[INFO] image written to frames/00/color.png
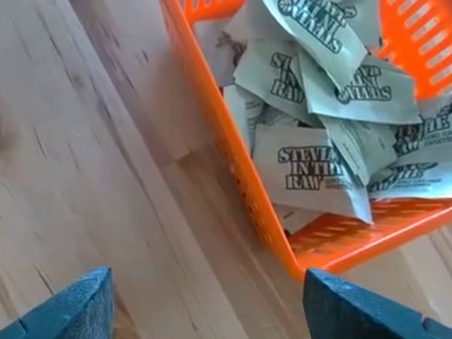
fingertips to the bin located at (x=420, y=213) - 0.10m
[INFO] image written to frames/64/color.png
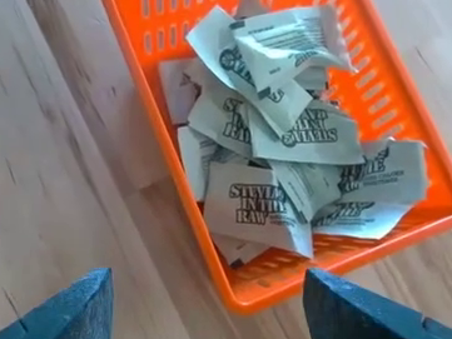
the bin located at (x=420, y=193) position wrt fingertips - right: 0.09m / up: 0.00m / forward: 0.07m
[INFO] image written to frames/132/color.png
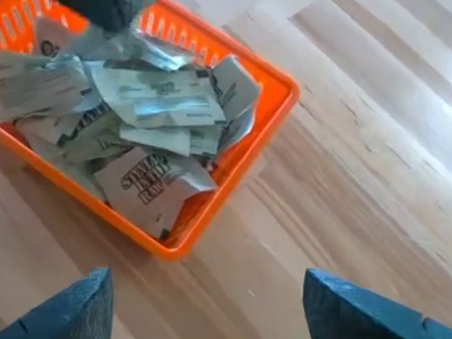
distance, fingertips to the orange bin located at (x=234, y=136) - 0.11m
